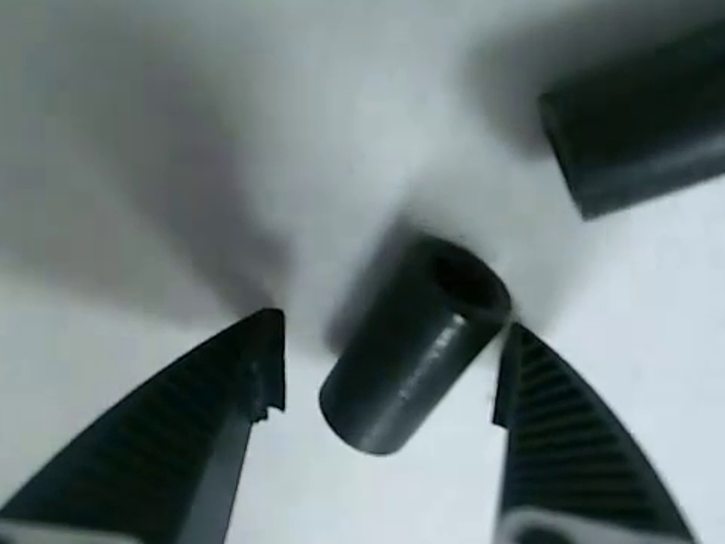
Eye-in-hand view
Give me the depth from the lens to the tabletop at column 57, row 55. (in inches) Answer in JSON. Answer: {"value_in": 3.5}
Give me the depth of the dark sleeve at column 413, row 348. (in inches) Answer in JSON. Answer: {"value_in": 4.0}
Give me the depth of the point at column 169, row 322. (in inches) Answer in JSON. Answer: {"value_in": 4.6}
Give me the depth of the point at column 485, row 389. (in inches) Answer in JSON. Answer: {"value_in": 4.9}
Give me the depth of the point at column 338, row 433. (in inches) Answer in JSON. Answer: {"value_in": 4.4}
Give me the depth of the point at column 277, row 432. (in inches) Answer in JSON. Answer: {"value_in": 5.2}
